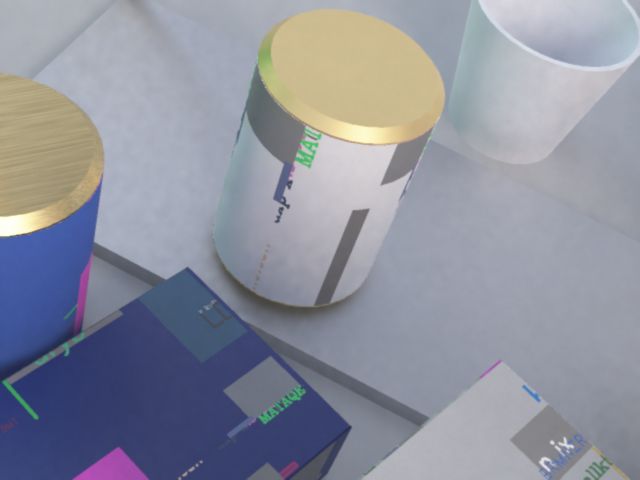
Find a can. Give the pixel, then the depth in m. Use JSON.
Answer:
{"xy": [323, 154], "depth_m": 0.393}

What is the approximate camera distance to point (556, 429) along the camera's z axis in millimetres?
271

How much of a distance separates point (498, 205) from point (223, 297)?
159 millimetres

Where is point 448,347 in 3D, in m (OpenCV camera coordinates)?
(0.057, 0.047, 0.473)

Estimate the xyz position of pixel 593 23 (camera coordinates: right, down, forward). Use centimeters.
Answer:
(14.6, -11.6, 57.2)

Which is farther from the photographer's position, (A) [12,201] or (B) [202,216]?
(B) [202,216]

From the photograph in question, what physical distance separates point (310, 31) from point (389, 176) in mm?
64

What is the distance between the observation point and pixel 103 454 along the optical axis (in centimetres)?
36.7

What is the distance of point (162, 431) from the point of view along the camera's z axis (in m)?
0.378

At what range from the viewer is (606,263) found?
0.532 m

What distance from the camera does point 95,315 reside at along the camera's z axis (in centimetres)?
45.0

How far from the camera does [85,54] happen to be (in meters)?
0.535

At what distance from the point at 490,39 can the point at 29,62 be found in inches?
9.00

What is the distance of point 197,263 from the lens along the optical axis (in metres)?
0.469

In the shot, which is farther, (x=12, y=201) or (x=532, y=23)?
(x=532, y=23)

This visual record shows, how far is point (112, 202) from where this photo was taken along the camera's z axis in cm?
47.9

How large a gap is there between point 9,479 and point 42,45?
0.264m

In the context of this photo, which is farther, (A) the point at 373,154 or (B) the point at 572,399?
(B) the point at 572,399
